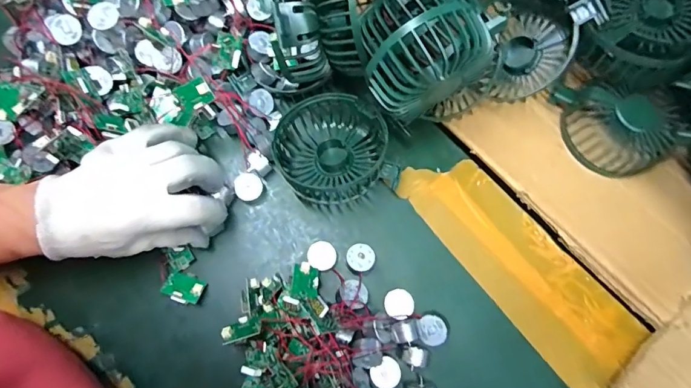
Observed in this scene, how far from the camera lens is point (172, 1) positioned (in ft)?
1.088

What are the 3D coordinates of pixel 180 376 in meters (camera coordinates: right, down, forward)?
(-0.129, 0.143, 0.326)

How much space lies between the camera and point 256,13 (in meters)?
0.360

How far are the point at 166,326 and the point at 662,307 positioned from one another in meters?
0.389

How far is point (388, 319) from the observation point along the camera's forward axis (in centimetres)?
32.1

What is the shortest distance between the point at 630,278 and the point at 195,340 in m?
0.349

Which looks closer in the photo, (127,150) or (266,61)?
(127,150)

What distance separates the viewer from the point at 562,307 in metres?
0.345

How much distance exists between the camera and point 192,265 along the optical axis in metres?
0.346

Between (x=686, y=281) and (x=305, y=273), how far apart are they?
0.304m

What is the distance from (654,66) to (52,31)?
458mm

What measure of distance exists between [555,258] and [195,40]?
14.23 inches

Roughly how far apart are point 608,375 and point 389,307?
183mm

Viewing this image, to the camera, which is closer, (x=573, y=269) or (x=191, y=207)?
(x=191, y=207)

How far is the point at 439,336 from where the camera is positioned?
31.9 cm

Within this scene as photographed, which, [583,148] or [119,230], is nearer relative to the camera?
[119,230]

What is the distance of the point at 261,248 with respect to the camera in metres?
0.350

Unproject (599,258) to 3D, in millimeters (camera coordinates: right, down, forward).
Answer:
(202, 51, 331)

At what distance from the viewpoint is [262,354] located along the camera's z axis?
0.995 ft

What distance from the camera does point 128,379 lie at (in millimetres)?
334

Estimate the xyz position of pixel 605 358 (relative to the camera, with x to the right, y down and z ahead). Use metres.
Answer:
(0.209, 0.132, 0.335)
